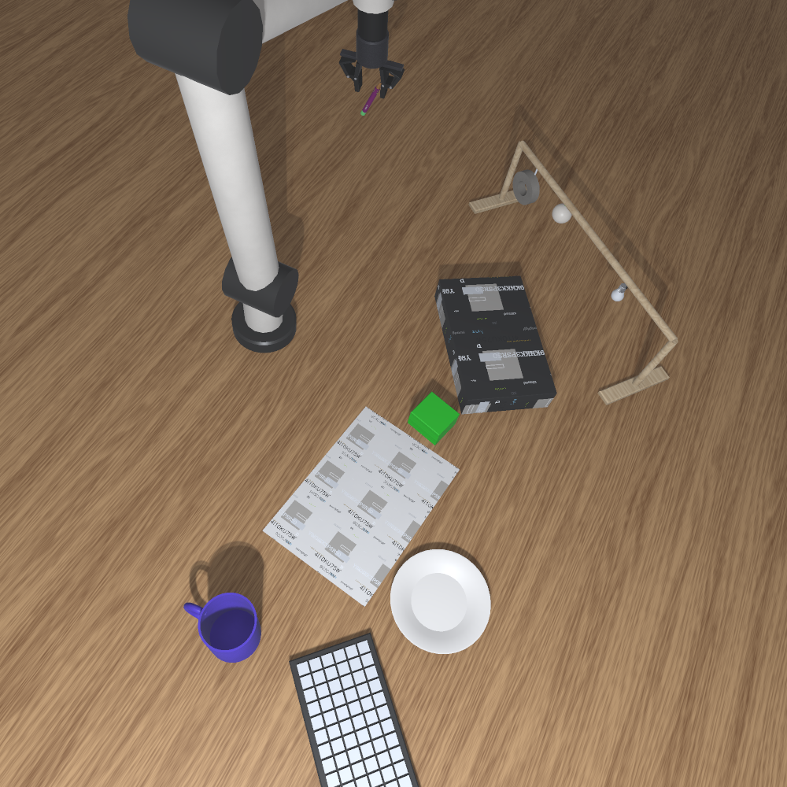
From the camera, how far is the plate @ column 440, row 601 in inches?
Depth: 41.4 inches.
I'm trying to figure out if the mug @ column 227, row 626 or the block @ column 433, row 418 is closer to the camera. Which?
the mug
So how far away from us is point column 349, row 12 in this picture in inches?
Looks like 71.5 inches.
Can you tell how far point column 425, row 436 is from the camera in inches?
It's roughly 46.9 inches from the lens.
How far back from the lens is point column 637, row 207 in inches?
Depth: 61.8 inches.
